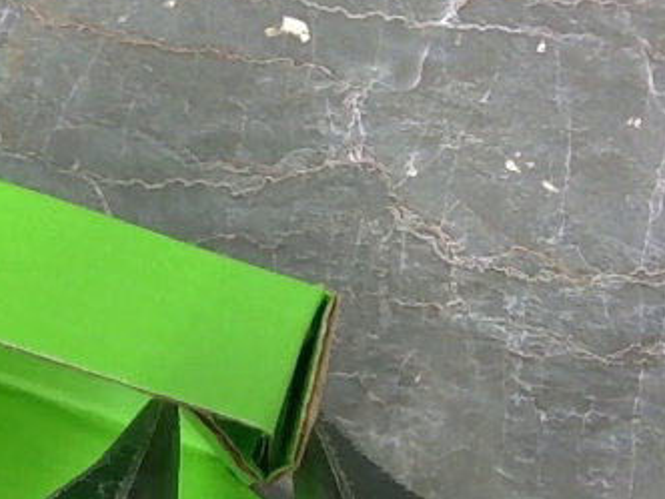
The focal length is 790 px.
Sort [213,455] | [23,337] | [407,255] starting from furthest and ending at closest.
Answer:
1. [407,255]
2. [213,455]
3. [23,337]

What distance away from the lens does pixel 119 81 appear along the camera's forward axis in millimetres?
193

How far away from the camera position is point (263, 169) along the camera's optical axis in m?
0.193

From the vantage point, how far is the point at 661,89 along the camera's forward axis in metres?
0.213

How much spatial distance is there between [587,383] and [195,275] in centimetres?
12.0

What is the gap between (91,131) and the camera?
0.619 feet

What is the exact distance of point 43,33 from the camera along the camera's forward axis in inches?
7.58

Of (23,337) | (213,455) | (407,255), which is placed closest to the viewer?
(23,337)

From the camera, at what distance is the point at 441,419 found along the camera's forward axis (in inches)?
7.31

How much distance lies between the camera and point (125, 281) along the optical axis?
106mm

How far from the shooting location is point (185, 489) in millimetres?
169

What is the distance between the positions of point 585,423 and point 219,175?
0.106 metres

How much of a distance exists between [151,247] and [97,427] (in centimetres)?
7.8

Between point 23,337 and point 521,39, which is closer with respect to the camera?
point 23,337

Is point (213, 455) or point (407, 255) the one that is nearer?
point (213, 455)

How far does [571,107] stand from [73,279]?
0.146 meters

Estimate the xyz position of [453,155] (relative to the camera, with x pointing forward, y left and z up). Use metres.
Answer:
(0.201, -0.029, 0.023)

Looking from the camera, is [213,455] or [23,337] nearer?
[23,337]

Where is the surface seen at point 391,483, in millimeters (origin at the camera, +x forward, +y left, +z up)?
(102, -8, -31)

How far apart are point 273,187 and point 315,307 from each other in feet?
0.280

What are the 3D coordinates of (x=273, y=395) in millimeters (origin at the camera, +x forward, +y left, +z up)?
(105, 8, -20)

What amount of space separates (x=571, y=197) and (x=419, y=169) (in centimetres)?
3.9

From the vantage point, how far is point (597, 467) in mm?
189
